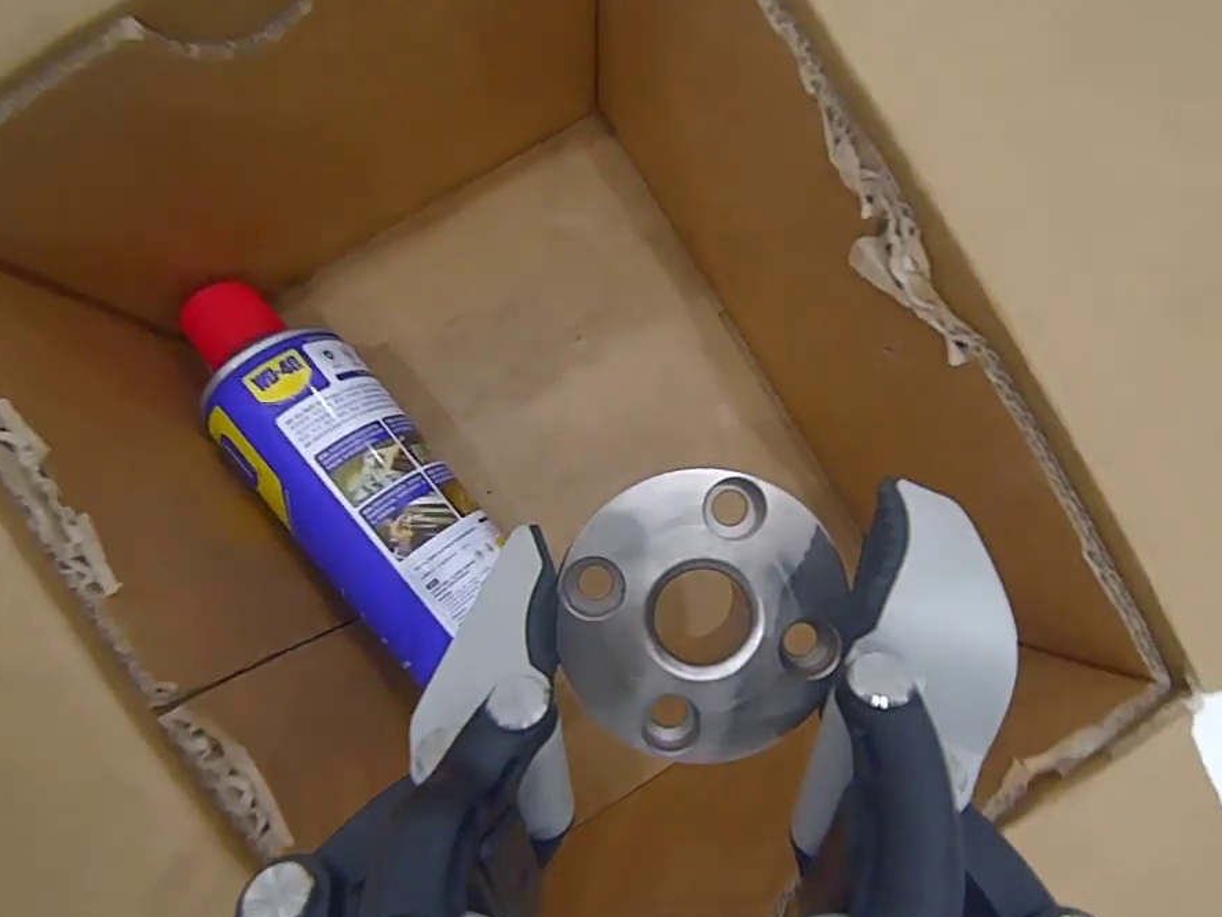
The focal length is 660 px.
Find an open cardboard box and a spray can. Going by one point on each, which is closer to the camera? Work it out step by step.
Open cardboard box: pixel (780, 109), depth ≈ 18.1 cm
Spray can: pixel (341, 479), depth ≈ 24.1 cm
Compare the depths: 18.1 < 24.1
Answer: open cardboard box
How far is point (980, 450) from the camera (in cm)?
19.9
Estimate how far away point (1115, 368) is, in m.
0.17
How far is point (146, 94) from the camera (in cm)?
16.9
